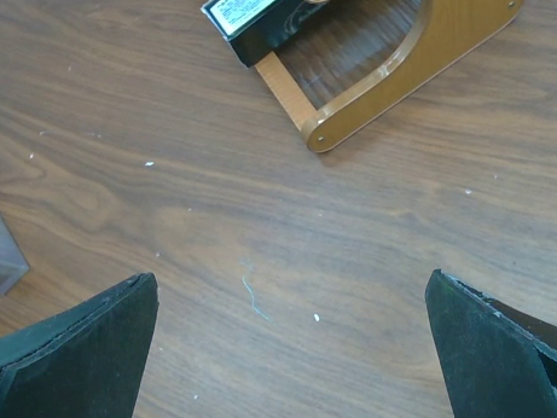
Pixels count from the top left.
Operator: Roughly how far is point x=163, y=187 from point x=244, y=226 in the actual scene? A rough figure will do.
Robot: 91 mm.
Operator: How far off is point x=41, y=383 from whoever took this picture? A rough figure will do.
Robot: 84 mm.
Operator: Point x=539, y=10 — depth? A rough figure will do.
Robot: 351 mm.
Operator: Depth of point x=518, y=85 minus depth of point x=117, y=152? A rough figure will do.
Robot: -119 mm.
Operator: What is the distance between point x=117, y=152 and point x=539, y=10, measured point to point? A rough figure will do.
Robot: 377 mm.
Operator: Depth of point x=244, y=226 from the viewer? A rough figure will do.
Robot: 385 mm.
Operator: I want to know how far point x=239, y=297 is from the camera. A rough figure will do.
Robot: 367 mm.
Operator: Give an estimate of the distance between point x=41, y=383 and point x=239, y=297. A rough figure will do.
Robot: 286 mm.
